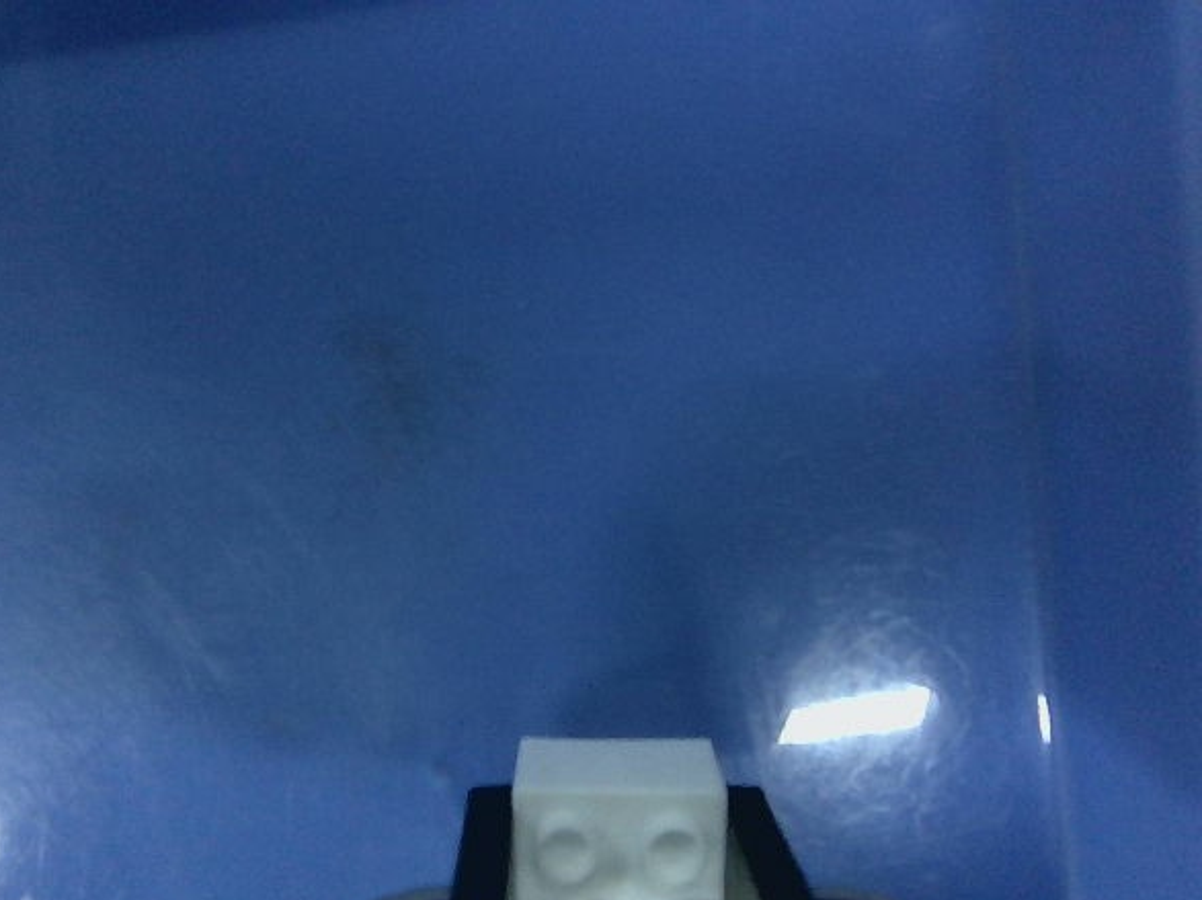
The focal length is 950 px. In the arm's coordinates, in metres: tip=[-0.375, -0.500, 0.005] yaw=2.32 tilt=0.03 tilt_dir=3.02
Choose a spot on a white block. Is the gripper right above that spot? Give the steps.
White block: pixel (620, 821)
Where the gripper would land: (624, 836)
Error right in the image ~ -0.003 m
Error up in the image ~ 0.012 m
Image right, in the arm's axes = (cos(yaw), sin(yaw)) = (cos(2.32), sin(2.32)) = (-0.681, 0.732)
Image up, in the arm's axes = (-sin(yaw), cos(yaw)) = (-0.732, -0.681)
Move = error right * image right + error up * image up = -0.003 * (-0.681, 0.732) + 0.012 * (-0.732, -0.681) = (-0.007, -0.010) m
New position = tip + move = (-0.375, -0.500) + (-0.007, -0.010) = (-0.382, -0.510) m
Length of the move = sqrt((-0.007)**2 + (-0.010)**2) = 0.012 m
Lined up (within 0.02 m)? 0.012 < 0.02, so yes
